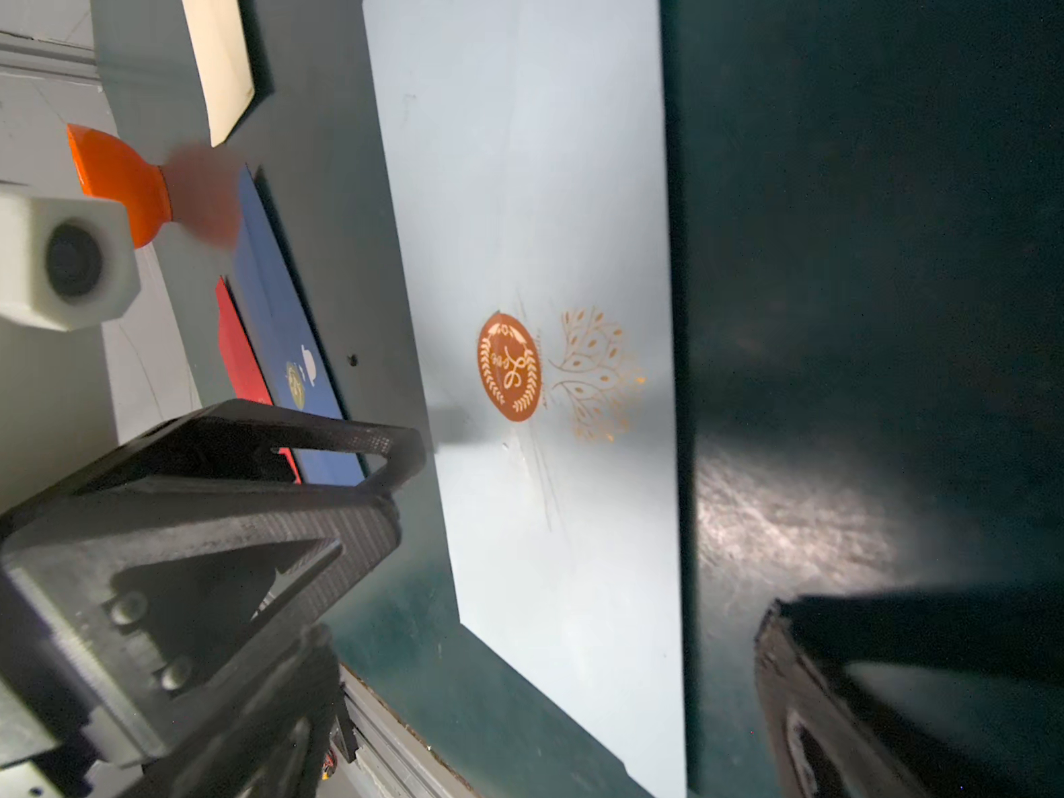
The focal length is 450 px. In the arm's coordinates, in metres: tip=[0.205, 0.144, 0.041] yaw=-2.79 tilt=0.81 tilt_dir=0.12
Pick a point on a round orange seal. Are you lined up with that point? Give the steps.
Round orange seal: pixel (508, 351)
Going straight down, the gripper lands at: (635, 576)
Gap right in the image ≈ -0.047 m
Gap up in the image ≈ 0.049 m
Image right, in the arm's axes = (cos(yaw), sin(yaw)) = (cos(-2.79), sin(-2.79)) = (-0.939, -0.344)
Image up, in the arm's axes = (-sin(yaw), cos(yaw)) = (0.344, -0.939)
Move = gap right × image right + gap up × image up = -0.047 × (-0.939, -0.344) + 0.049 × (0.344, -0.939) = (0.061, -0.030) m
New position = tip + move = (0.205, 0.144) + (0.061, -0.030) = (0.266, 0.114) m
Length of the move = √(0.061² + (-0.030)²) = 0.068 m
Lined up (within 0.02 m)? 0.068 ≥ 0.02, so no
